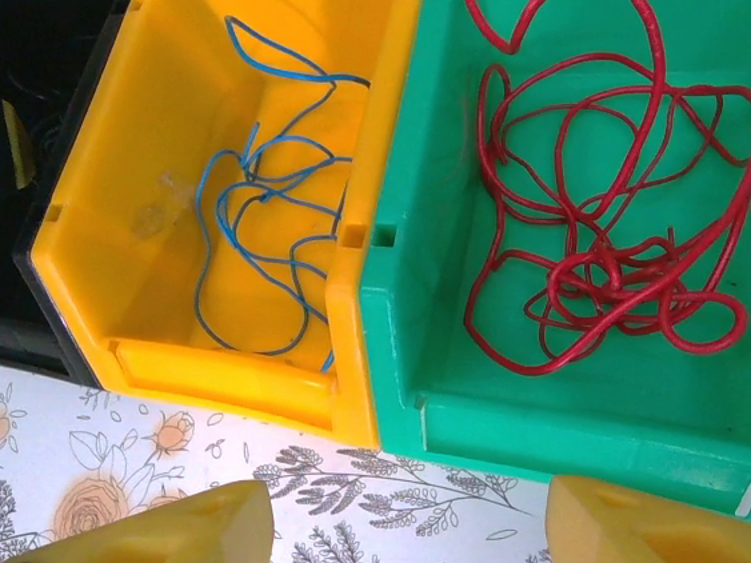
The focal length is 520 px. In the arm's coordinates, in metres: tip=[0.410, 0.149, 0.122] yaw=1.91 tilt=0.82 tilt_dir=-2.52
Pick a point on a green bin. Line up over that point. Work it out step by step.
Green bin: pixel (546, 438)
Where the gripper would land: (489, 494)
Error right in the image ≈ 0.023 m
Error up in the image ≈ 0.015 m
Image right, in the arm's axes = (cos(yaw), sin(yaw)) = (cos(1.91), sin(1.91)) = (-0.333, 0.943)
Image up, in the arm's axes = (-sin(yaw), cos(yaw)) = (-0.943, -0.333)
Move = error right × image right + error up × image up = 0.023 × (-0.333, 0.943) + 0.015 × (-0.943, -0.333) = (-0.022, 0.017) m
Target = tip + move = (0.410, 0.149) + (-0.022, 0.017) = (0.388, 0.166) m
Length of the move = √((-0.022)² + 0.017²) = 0.028 m
Lined up already (within 0.02 m)? 0.028 ≥ 0.02, so no
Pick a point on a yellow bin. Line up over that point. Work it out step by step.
Yellow bin: pixel (226, 371)
Where the gripper would land: (489, 494)
Error right in the image ≈ -0.084 m
Error up in the image ≈ 0.042 m
Image right, in the arm's axes = (cos(yaw), sin(yaw)) = (cos(1.91), sin(1.91)) = (-0.333, 0.943)
Image up, in the arm's axes = (-sin(yaw), cos(yaw)) = (-0.943, -0.333)
Move = error right × image right + error up × image up = -0.084 × (-0.333, 0.943) + 0.042 × (-0.943, -0.333) = (-0.012, -0.093) m
Target = tip + move = (0.410, 0.149) + (-0.012, -0.093) = (0.398, 0.056) m
Length of the move = √((-0.012)² + (-0.093)²) = 0.094 m
Lined up already (within 0.02 m)? 0.094 ≥ 0.02, so no
